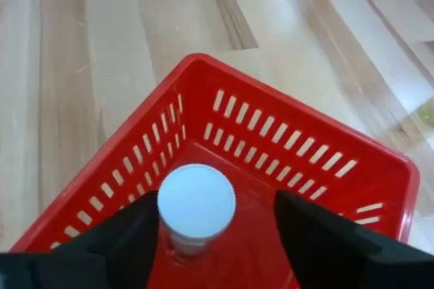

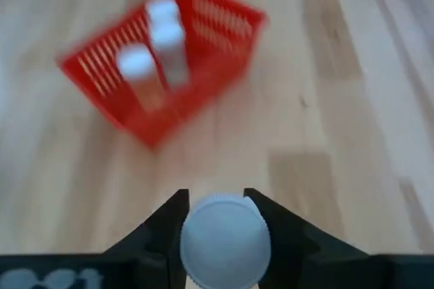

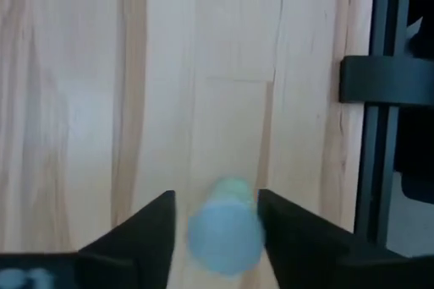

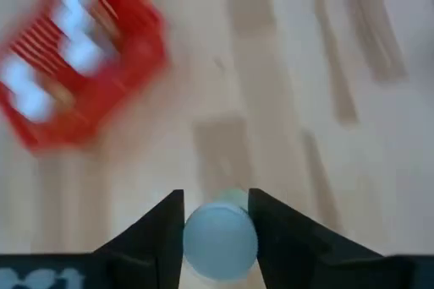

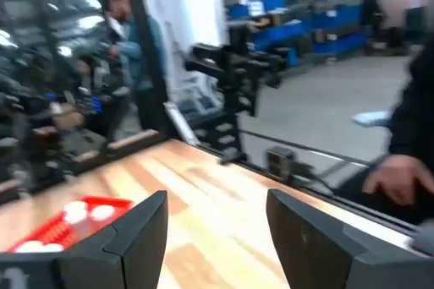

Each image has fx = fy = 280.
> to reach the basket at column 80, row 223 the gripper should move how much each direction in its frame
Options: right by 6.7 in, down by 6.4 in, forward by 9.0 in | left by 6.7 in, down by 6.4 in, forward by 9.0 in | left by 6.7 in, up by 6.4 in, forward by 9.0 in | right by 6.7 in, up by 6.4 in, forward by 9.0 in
left by 6.7 in, down by 6.4 in, forward by 9.0 in
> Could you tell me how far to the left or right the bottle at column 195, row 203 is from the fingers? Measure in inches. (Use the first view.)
left by 0.4 in
